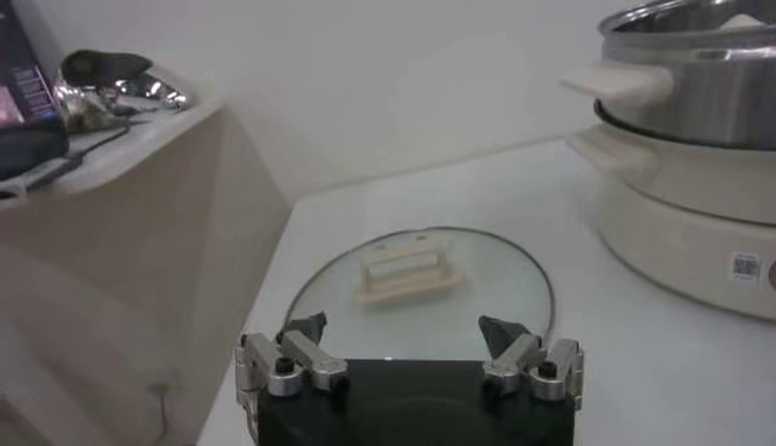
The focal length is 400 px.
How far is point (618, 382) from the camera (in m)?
0.300
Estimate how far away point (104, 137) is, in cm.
52.8
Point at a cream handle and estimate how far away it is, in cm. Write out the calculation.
Location: (612, 81)
Edge pixels: (567, 76), (673, 88)
Size in pixels = √((673 - 567)² + (88 - 76)²) = 107 px
Physical size ≈ 8.0 cm
Distance = focal length · physical size / size in pixels = 400 · 8.0 / 107 = 29.9 cm
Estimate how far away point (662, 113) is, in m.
0.289
